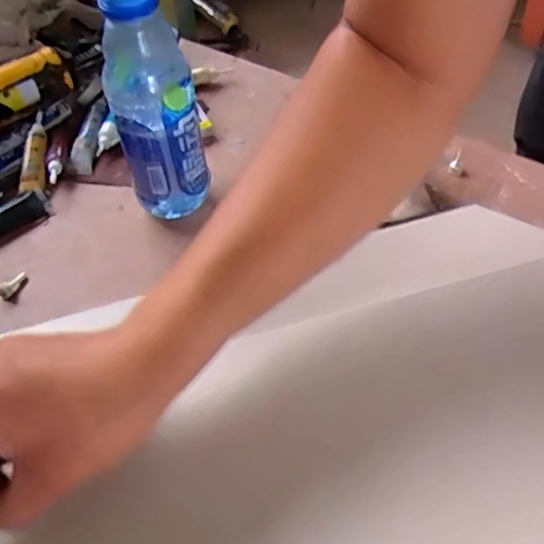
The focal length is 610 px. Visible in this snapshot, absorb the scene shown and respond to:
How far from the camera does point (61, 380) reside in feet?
0.993

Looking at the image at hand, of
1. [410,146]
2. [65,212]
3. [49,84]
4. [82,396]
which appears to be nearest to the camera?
[82,396]

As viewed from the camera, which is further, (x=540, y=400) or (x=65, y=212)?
(x=65, y=212)

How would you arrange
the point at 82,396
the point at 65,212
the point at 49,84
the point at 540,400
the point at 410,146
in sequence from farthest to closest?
1. the point at 49,84
2. the point at 65,212
3. the point at 540,400
4. the point at 410,146
5. the point at 82,396

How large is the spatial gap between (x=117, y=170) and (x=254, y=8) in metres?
1.467

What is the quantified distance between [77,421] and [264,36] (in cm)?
174.3

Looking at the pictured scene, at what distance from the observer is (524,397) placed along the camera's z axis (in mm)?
424

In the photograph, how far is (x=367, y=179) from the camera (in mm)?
349

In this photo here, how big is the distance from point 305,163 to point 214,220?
0.063 metres

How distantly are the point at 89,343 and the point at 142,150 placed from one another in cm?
19.4

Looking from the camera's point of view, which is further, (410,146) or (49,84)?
(49,84)

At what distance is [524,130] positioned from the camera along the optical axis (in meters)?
0.612

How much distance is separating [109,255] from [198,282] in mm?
204

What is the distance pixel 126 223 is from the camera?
0.526m

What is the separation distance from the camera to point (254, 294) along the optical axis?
1.107ft

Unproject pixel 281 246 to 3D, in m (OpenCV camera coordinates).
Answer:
(0.005, -0.015, 0.341)

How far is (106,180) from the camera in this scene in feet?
1.834

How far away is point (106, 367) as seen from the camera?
12.26 inches

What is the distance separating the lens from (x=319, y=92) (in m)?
0.361

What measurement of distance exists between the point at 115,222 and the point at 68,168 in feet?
0.258

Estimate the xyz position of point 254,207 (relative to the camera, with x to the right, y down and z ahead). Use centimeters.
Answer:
(-1.0, -3.7, 34.6)

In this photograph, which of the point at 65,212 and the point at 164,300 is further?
the point at 65,212

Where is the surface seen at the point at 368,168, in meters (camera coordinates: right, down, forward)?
(0.056, -0.060, 0.348)
